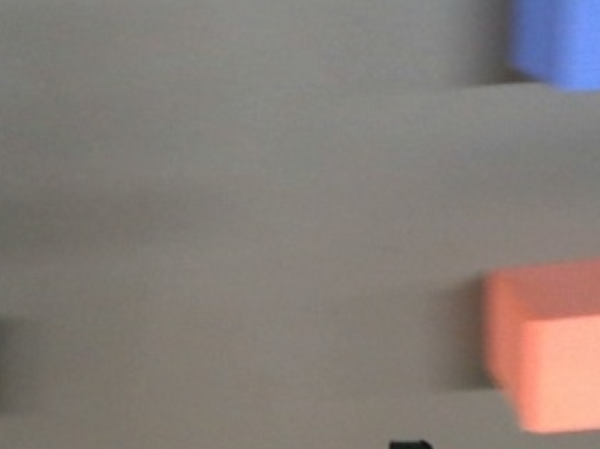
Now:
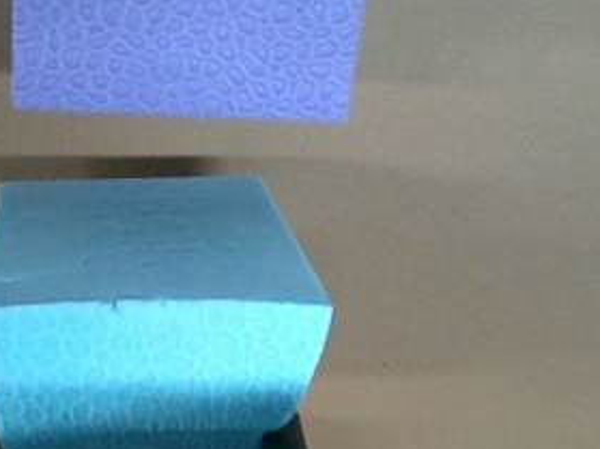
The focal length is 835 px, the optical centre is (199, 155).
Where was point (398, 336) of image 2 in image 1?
out of view
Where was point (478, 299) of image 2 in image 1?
out of view
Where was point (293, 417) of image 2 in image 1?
on the gripper
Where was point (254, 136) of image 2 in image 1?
out of view
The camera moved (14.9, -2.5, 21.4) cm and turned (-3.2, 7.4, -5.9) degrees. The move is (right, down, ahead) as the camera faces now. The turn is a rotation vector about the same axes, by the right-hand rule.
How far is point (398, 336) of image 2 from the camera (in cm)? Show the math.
Match in image 1: out of view, so can't triangulate
Depth by eye: about 23.5 cm
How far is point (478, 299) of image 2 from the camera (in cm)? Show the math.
Match in image 1: out of view, so can't triangulate
Depth by eye: about 23.3 cm
